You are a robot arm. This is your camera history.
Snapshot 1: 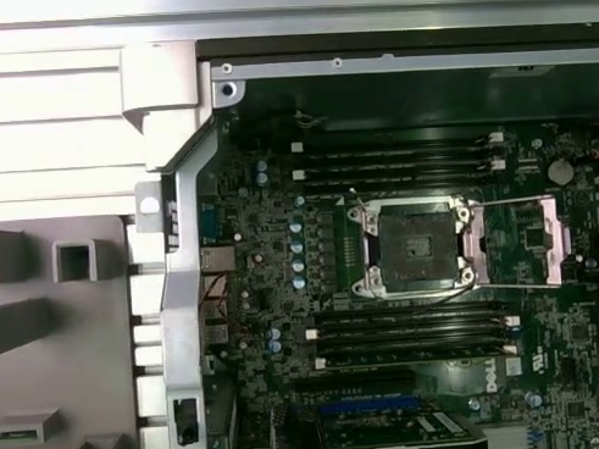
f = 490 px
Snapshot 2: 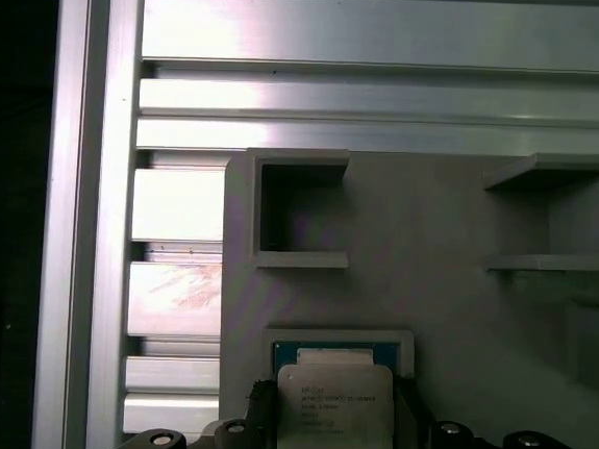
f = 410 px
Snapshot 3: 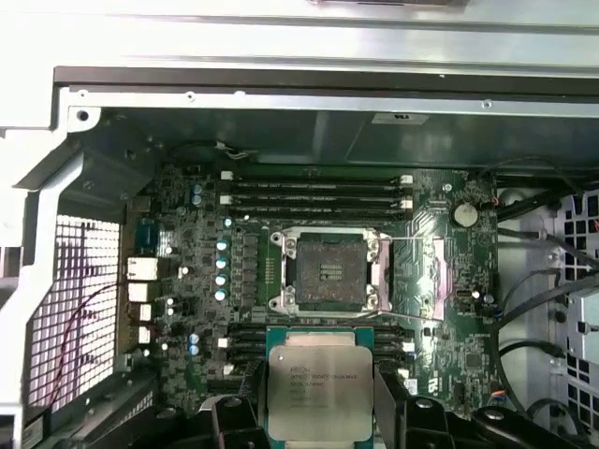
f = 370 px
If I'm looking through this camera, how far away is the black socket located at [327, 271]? 31.3 cm.
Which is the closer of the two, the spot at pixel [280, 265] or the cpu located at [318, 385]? The cpu located at [318, 385].
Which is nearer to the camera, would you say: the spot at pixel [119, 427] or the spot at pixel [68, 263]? The spot at pixel [119, 427].
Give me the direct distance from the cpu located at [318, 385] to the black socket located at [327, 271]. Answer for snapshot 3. 16.6 cm.
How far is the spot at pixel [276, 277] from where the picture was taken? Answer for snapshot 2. 16.9 cm.
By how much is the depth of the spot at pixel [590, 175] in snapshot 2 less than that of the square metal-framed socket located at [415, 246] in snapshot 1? 23.1 cm.
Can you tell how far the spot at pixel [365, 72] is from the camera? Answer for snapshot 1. 22.3 cm.
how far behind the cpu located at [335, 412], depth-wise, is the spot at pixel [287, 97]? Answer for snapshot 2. 3.4 cm.
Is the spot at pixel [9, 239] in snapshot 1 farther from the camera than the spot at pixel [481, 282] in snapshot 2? Yes.
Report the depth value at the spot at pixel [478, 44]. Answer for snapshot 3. 34.3 cm.
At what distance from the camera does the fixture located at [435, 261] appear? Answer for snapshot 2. 16.8 cm.
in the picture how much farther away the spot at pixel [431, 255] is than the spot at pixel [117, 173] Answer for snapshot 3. 8.9 cm.
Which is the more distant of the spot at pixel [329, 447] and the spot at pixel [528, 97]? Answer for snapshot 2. The spot at pixel [528, 97].
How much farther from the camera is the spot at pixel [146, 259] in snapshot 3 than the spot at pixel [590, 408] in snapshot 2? 12.4 cm.
